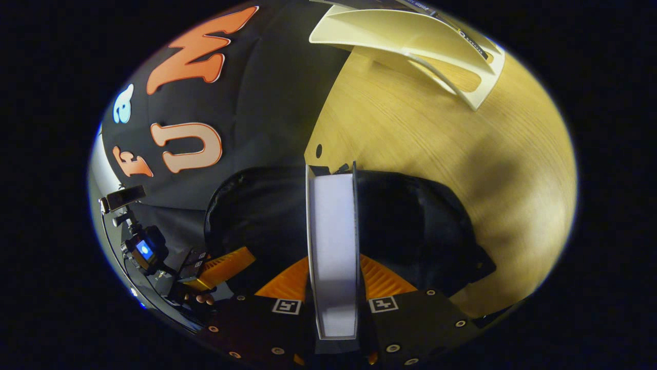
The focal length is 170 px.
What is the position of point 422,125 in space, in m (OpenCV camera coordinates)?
(0.141, -0.111, 0.206)

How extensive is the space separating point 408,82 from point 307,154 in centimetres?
57.7

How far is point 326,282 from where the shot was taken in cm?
10.8

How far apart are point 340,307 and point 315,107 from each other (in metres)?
0.647

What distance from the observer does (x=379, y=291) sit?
3.10 inches

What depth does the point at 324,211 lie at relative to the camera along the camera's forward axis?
0.392 feet

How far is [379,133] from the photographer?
30.0 cm

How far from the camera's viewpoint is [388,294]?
74mm

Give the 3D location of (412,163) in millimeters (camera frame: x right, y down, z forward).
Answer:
(129, -46, 232)

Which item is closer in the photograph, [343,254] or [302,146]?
[343,254]

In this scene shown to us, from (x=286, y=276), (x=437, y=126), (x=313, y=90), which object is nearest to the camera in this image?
(x=286, y=276)

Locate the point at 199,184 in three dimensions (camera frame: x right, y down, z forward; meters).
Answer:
(-0.669, -0.032, 0.661)

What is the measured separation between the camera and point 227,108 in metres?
0.408

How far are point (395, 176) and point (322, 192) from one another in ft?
0.484

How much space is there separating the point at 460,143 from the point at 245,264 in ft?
1.009

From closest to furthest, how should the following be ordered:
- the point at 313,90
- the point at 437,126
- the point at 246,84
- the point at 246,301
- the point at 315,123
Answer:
the point at 246,301 → the point at 437,126 → the point at 246,84 → the point at 313,90 → the point at 315,123

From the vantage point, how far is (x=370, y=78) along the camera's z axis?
0.299m

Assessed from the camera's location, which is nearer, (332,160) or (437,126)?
(437,126)

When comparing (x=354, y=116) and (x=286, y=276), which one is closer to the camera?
(x=286, y=276)

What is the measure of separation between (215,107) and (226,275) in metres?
0.546

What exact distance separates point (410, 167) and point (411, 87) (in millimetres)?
163

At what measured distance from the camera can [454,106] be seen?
14.7 cm

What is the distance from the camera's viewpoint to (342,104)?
0.426 metres
